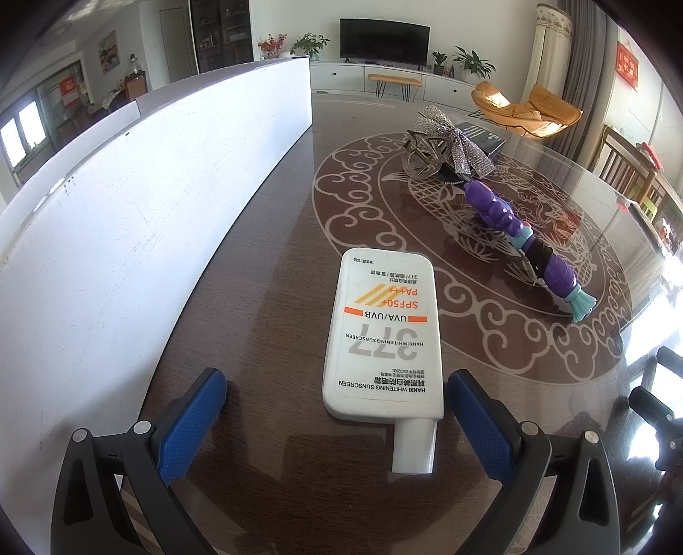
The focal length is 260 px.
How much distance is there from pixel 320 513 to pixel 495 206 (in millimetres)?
198

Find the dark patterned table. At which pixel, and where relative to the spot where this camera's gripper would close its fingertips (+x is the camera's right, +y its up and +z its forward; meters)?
(278,265), offset (-0.034, 0.054, 0.026)

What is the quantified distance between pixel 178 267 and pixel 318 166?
0.530ft

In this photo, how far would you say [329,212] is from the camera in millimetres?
185

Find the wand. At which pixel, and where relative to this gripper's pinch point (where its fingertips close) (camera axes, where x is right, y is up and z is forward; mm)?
[512, 233], offset (121, 78, 12)

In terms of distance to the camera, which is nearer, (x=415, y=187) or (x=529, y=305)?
(x=529, y=305)

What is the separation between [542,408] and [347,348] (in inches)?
4.51

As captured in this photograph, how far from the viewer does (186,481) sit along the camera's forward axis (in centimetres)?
8.6

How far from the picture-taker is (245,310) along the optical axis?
13.9 cm

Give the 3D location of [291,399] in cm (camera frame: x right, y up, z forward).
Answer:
(-1.9, -4.7, 11.2)

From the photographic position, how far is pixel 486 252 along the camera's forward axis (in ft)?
0.531

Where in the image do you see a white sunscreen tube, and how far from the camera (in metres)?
[382,337], 0.108 metres

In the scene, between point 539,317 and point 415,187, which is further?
point 415,187

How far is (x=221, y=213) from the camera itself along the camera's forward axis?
0.529 ft

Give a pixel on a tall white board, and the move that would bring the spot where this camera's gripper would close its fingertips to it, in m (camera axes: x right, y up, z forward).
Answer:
(128,214), offset (-0.089, 0.071, -0.046)

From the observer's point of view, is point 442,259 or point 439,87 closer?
point 442,259

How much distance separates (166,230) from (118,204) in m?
0.037

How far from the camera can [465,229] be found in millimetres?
175

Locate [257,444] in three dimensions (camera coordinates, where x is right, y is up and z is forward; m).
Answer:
(-0.034, -0.065, 0.100)

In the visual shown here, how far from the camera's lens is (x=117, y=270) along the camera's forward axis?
0.085 meters

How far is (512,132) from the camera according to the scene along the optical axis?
1.199 feet
